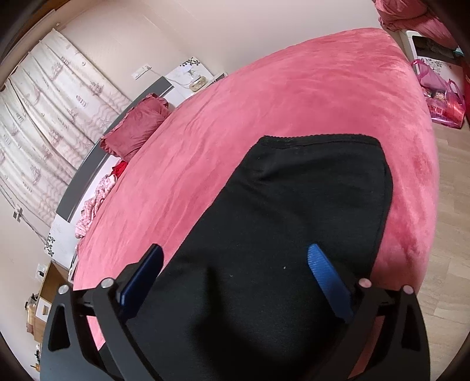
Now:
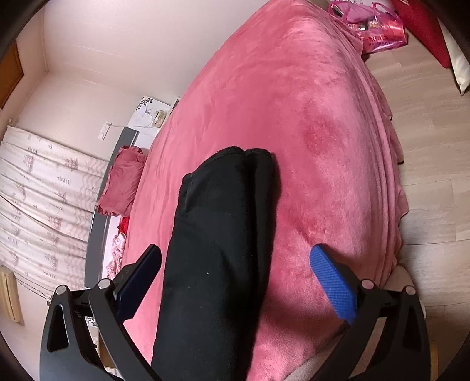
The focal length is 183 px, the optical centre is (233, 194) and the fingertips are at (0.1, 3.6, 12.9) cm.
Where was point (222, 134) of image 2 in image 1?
[302, 118]
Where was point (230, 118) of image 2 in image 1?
[315, 107]
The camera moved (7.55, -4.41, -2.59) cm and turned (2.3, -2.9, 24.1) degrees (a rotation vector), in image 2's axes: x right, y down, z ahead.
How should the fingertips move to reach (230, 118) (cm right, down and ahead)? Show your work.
Same point in image 1: (315, 107)
Lens distortion: too large to triangulate
Estimated depth ≈ 25.6 cm
Right of the camera ≈ -0.4 cm
Down from the camera ≈ -11.4 cm
Offset = (right, down, depth) − fingertips = (-0.4, -11.4, 25.6) − (0.1, 3.6, 12.9) = (-0.5, -15.0, 12.7) cm
Would the fingertips close on that exact spot? no
